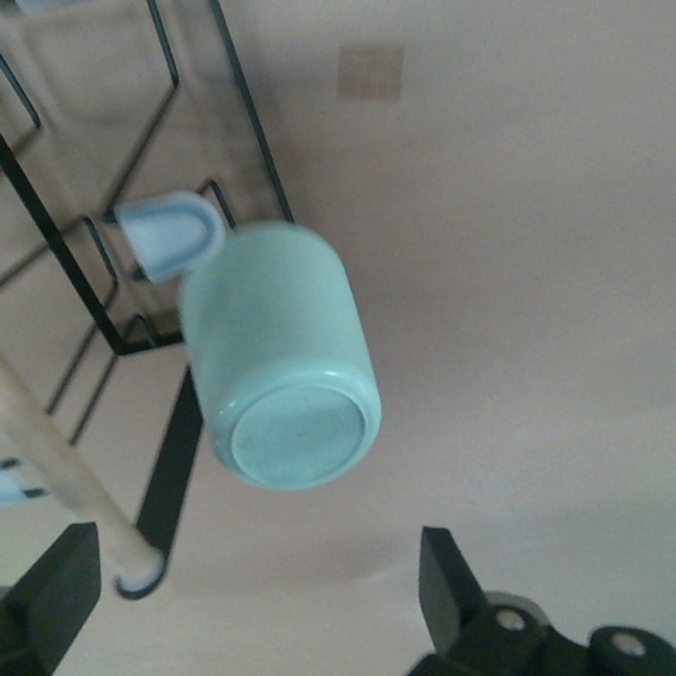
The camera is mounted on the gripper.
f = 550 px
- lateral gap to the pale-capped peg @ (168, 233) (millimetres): left 24
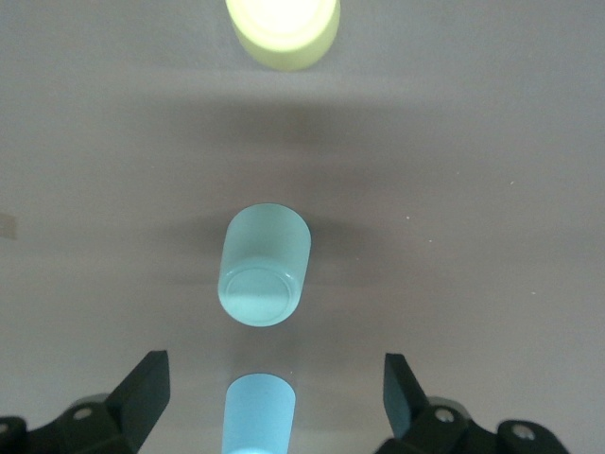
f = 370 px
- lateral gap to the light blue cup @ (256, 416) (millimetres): left 33
